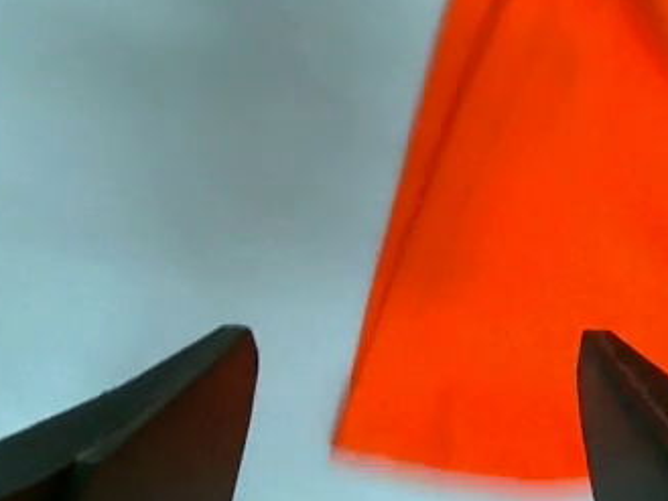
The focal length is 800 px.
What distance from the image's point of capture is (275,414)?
12.32 inches

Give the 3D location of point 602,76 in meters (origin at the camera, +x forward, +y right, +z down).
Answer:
(0.222, 0.077, -0.050)

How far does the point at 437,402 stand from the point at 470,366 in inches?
0.89

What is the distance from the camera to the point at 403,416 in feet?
1.02

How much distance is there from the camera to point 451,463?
32.6cm

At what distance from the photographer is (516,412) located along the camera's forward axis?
0.30 meters

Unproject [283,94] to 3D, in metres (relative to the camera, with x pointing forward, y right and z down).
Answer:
(0.231, -0.014, -0.044)

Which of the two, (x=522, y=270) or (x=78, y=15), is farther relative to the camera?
(x=522, y=270)

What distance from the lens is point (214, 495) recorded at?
12.9 centimetres

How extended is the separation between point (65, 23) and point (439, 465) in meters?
0.22

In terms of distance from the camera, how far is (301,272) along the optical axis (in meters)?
0.27

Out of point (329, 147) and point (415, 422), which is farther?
point (415, 422)

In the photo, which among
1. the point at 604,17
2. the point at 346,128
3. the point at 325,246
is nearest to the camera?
the point at 604,17

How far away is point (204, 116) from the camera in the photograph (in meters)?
0.24

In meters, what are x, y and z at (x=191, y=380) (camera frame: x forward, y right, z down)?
(0.118, -0.020, 0.019)

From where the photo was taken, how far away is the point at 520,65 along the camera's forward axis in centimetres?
22.2

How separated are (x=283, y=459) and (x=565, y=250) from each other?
5.80 inches

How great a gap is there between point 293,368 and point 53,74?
129mm

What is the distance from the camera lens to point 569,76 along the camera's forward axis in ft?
0.73

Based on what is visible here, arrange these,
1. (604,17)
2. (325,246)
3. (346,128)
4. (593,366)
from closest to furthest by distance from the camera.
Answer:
(593,366)
(604,17)
(346,128)
(325,246)

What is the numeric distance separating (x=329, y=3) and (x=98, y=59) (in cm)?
6.6

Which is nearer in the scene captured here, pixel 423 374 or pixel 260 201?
pixel 260 201
